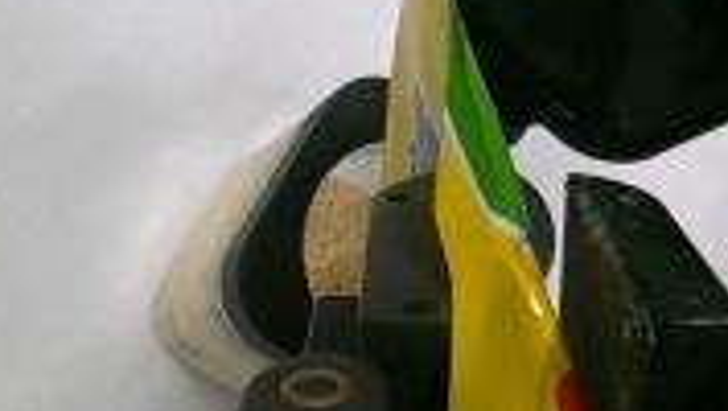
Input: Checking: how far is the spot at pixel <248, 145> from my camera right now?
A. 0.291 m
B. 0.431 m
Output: A
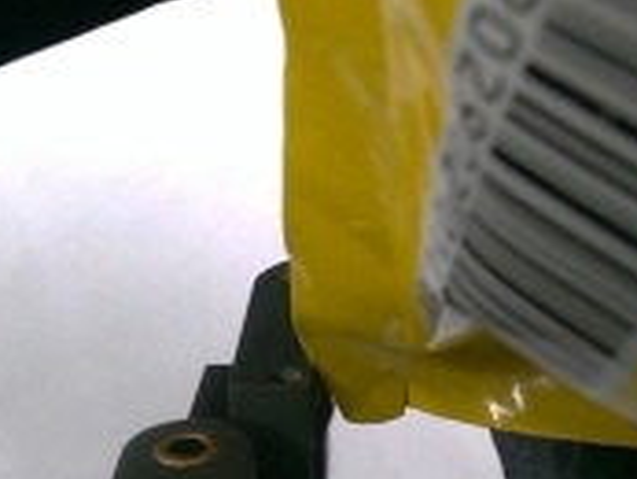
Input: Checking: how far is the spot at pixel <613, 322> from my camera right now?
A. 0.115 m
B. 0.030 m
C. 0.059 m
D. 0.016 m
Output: C
